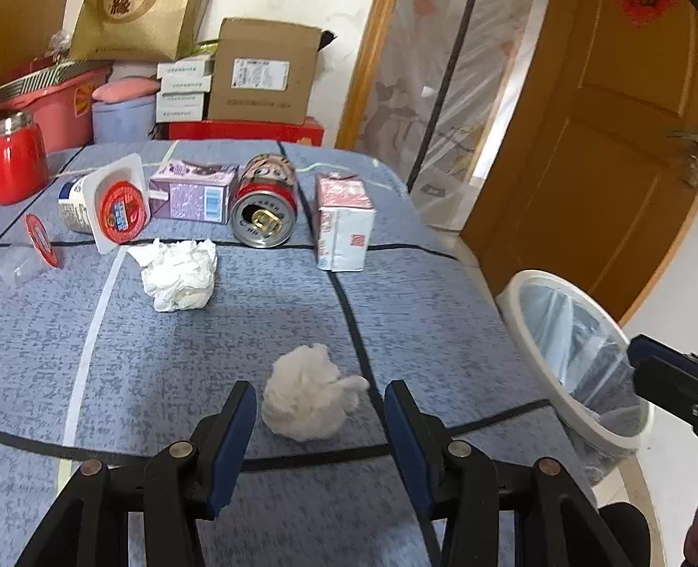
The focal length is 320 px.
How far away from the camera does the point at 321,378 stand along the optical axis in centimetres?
12.5

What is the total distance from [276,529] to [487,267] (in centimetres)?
143.0

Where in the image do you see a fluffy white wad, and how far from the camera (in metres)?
[308, 401], 0.120 metres

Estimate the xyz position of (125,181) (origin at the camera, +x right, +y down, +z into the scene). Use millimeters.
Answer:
(-162, -79, 185)

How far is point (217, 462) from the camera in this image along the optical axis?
67mm

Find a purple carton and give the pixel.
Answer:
(194, 191)

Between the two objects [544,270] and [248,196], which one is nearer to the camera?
[248,196]

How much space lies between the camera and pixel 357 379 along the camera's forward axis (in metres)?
0.131

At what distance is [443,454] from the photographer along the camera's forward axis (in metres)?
0.074

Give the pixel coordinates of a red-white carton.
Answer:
(342, 222)

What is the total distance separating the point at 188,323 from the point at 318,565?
0.463 feet

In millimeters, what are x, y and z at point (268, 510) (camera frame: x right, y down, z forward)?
(-30, 89, 99)

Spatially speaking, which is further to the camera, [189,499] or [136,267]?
[136,267]

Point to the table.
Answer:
[42,357]

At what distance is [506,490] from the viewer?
0.060m

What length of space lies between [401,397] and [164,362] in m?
0.117

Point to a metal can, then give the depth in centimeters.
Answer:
(267, 209), 22.0 centimeters

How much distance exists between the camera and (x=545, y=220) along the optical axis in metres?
0.989

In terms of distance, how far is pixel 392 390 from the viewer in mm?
106

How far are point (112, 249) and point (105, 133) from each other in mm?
636

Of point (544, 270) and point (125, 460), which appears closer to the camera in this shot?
point (125, 460)

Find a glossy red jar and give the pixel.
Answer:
(16, 158)

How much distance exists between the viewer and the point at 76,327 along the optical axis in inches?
5.17
